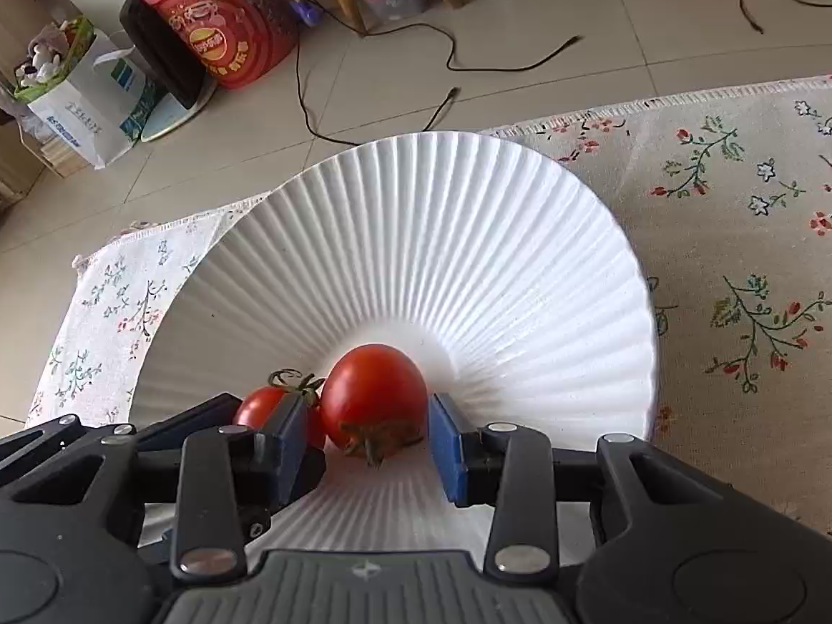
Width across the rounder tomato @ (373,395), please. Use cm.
Approx. 3.6 centimetres

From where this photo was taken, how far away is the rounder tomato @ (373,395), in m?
Approx. 0.158 metres

